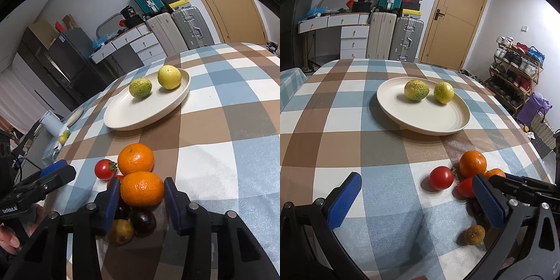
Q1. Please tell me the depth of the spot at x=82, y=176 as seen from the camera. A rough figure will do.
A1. Somewhere near 23 centimeters.

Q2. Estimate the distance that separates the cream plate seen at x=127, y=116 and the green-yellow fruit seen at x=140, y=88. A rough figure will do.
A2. Straight line: 6 centimeters.

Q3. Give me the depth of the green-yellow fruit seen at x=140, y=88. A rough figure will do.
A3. It's about 26 centimeters away.

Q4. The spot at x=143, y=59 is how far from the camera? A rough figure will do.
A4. Close to 157 centimeters.

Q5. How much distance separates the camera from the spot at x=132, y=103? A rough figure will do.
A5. The camera is 30 centimeters from the spot at x=132, y=103.

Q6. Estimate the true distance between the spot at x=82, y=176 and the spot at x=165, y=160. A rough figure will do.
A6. About 16 centimeters apart.

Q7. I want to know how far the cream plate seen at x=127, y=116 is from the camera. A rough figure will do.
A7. About 27 centimeters.

